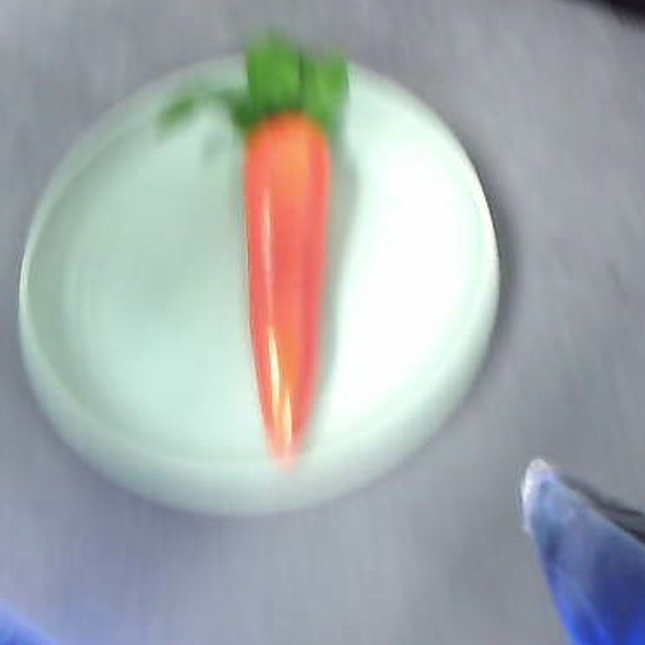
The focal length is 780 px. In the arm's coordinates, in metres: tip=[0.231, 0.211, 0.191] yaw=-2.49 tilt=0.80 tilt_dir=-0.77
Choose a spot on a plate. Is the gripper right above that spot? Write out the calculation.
Plate: at (132, 286)
Spot straight below the gripper: (328, 593)
Gap right in the image ≈ -0.086 m
Gap up in the image ≈ 0.133 m
Image right, in the arm's axes = (cos(yaw), sin(yaw)) = (cos(-2.49), sin(-2.49)) = (-0.795, -0.606)
Image up, in the arm's axes = (-sin(yaw), cos(yaw)) = (0.606, -0.795)
Move = gap right * image right + gap up * image up = -0.086 * (-0.795, -0.606) + 0.133 * (0.606, -0.795) = (0.149, -0.054) m
Target = tip + move = (0.231, 0.211) + (0.149, -0.054) = (0.380, 0.157) m
Length of the move = sqrt(0.149^2 + (-0.054)^2) = 0.158 m
Lined up (within 0.02 m)? 0.158 >= 0.02, so no
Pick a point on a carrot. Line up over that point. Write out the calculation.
Carrot: at (286, 110)
Spot straight below the gripper: (328, 593)
Gap right in the image ≈ -0.010 m
Gap up in the image ≈ 0.193 m
Image right, in the arm's axes = (cos(yaw), sin(yaw)) = (cos(-2.49), sin(-2.49)) = (-0.795, -0.606)
Image up, in the arm's axes = (-sin(yaw), cos(yaw)) = (0.606, -0.795)
Move = gap right * image right + gap up * image up = -0.010 * (-0.795, -0.606) + 0.193 * (0.606, -0.795) = (0.125, -0.147) m
Target = tip + move = (0.231, 0.211) + (0.125, -0.147) = (0.356, 0.064) m
Length of the move = sqrt(0.125^2 + (-0.147)^2) = 0.193 m
Lined up to begin with (within 0.02 m)? 0.193 >= 0.02, so no
